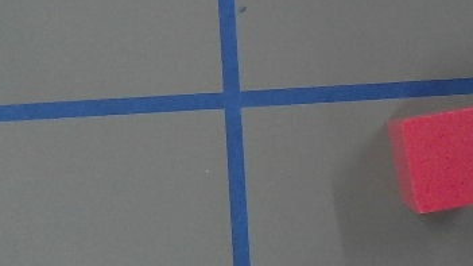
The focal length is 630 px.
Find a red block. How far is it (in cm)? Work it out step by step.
Location: (448, 158)
Edges: (438, 112), (456, 209)
Apparent size = √((456 − 438)² + (209 − 112)²) = 99 px
Real size ≈ 4.9 cm
Depth = focal length × real size / apparent size = 630 × 4.9 / 99 = 31.2 cm
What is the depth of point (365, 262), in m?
0.361
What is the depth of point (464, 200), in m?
0.314
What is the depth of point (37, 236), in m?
0.360
